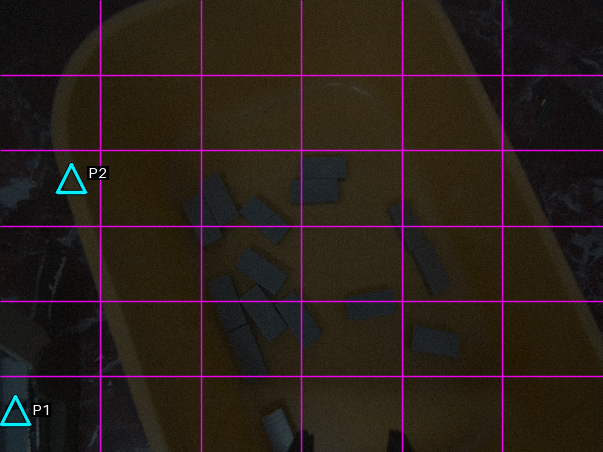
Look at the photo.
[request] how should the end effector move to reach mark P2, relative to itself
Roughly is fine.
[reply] 10 cm to the left, 6 cm up and 5 cm forward
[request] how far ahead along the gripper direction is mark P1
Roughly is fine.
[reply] 4 cm
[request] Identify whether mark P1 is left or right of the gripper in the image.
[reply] left
